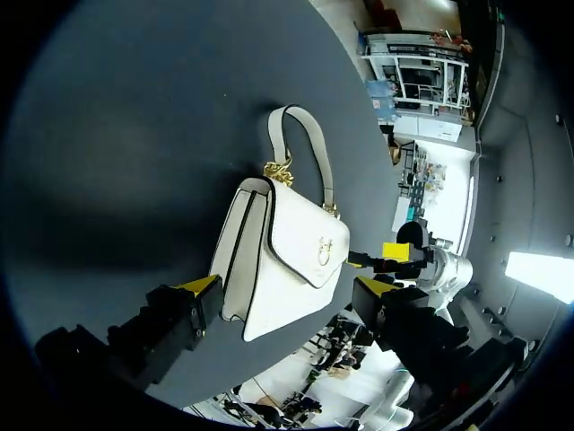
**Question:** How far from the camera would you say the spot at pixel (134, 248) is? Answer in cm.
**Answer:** 10.4 cm.

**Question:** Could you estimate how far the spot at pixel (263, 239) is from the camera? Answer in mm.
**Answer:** 142 mm.

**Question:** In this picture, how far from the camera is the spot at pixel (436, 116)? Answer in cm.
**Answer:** 286.4 cm.

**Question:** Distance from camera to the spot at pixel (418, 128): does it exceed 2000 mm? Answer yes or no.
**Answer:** Yes.

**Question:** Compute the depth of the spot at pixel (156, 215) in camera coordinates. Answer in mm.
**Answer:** 115 mm.

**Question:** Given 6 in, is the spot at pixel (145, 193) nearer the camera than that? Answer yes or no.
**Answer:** Yes.

